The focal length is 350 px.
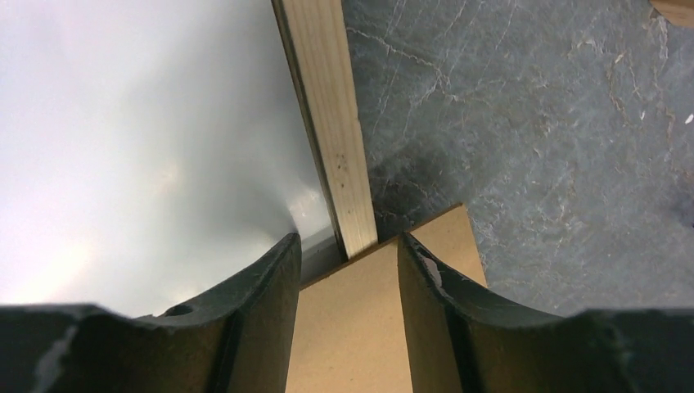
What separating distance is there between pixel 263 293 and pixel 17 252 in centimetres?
9.6

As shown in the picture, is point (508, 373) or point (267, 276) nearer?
point (508, 373)

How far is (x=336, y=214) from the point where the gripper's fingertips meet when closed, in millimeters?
15

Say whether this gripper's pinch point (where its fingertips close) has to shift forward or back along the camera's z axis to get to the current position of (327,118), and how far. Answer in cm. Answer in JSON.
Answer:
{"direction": "back", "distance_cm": 3.3}

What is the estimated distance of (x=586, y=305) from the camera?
379 millimetres

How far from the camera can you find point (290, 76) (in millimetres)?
118

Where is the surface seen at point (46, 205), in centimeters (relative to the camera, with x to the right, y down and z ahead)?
(-9.9, 0.2, 11.3)

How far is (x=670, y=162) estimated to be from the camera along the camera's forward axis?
26.0cm

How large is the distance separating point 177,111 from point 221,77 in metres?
0.018

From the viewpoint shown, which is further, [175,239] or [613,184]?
[613,184]

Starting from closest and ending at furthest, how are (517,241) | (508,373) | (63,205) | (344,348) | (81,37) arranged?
(508,373) → (81,37) → (63,205) → (344,348) → (517,241)

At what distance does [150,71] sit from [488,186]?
16.4 centimetres

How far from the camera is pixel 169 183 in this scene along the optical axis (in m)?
0.124

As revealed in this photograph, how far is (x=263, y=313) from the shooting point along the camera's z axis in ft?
0.270

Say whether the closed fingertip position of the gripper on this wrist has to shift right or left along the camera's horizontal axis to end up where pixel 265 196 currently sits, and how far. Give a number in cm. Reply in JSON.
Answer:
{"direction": "left", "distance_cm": 3.3}

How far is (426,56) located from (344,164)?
0.168 ft

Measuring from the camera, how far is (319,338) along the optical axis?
17.8 centimetres

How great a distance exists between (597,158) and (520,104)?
0.091m

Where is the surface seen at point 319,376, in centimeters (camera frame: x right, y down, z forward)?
(-1.8, 9.9, 19.6)

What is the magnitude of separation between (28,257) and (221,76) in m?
0.091

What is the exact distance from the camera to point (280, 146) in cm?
13.3

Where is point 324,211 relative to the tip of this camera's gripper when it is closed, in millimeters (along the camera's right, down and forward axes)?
(-11, -12, 11)

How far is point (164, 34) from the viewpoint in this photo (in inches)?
3.85

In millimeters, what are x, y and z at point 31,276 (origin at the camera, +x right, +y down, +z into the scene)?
(-113, 28, 124)

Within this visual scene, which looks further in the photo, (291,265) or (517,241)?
(517,241)

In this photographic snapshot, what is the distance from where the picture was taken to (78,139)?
4.15 inches

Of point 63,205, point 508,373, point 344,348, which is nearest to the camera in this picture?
point 508,373
